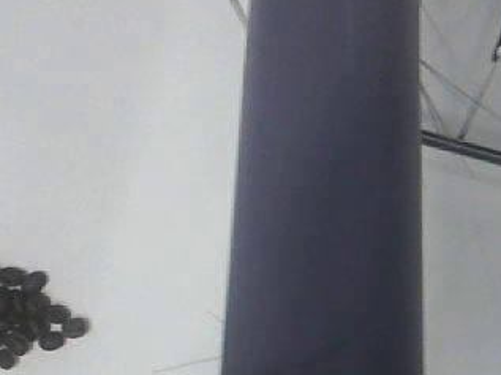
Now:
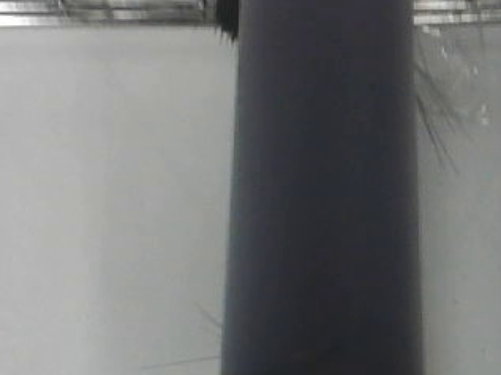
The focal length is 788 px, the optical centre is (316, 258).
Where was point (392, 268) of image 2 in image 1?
moved
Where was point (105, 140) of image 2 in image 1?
out of view
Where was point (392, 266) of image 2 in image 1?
moved
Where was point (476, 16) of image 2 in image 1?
out of view
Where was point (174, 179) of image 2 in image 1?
out of view
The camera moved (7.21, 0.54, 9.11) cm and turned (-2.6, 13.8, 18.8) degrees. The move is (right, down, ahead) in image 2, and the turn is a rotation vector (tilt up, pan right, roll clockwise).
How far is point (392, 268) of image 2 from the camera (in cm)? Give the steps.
Match in image 1: it moved, so can't triangulate
Depth ≈ 10.6 cm
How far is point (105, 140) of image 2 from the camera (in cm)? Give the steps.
Match in image 1: out of view, so can't triangulate
Depth ≈ 22.3 cm
